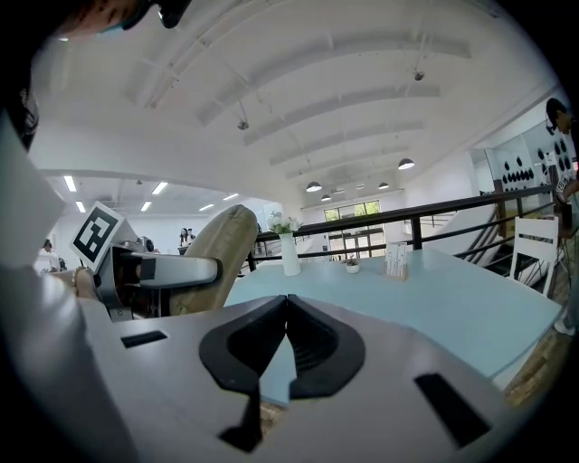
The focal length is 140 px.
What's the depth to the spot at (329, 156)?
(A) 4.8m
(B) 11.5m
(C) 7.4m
A
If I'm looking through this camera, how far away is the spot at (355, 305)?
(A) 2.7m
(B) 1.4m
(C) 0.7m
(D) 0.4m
D
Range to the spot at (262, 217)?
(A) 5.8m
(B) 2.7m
A
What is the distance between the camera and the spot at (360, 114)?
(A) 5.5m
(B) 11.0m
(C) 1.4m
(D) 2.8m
D
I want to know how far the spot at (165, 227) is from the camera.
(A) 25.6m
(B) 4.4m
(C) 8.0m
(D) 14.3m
B
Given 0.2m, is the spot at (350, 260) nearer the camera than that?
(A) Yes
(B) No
B
